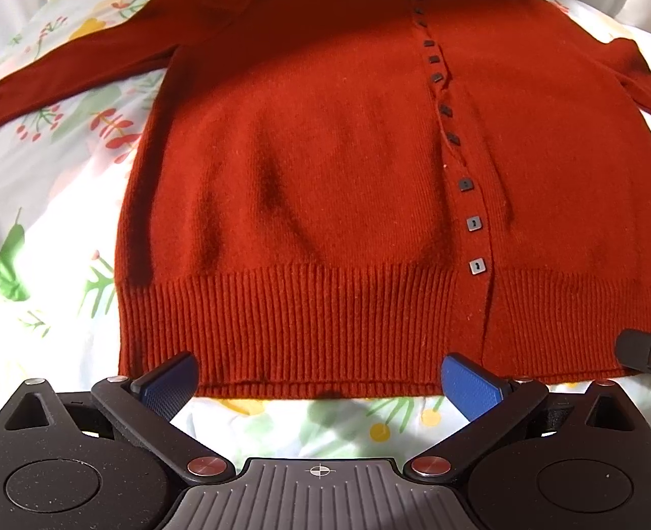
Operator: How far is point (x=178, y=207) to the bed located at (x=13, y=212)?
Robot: Just about 0.176 m.
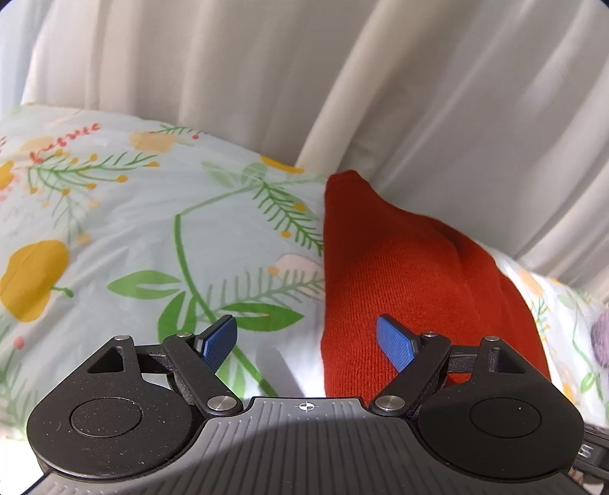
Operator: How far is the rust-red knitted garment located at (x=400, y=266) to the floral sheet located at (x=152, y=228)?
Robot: Just about 0.202 m.
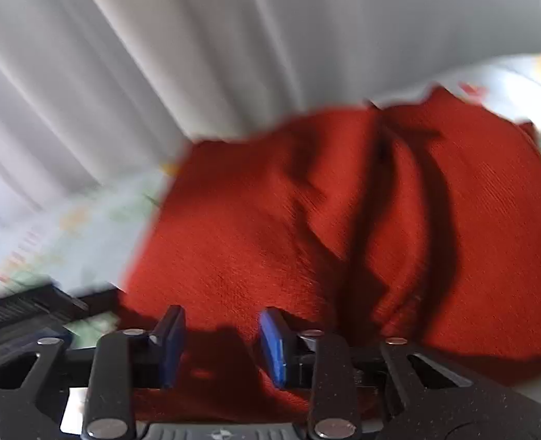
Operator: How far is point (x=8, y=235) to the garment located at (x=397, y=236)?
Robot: Just about 0.649 m.
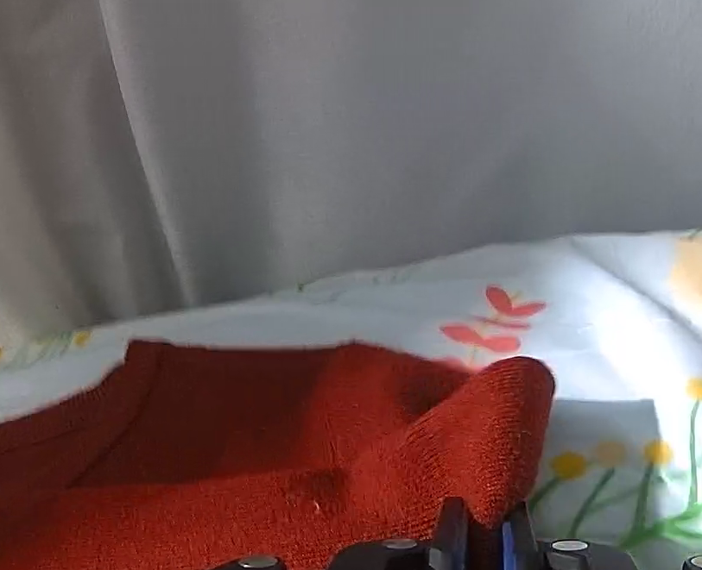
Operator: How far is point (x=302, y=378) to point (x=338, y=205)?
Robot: Just about 0.098 m.
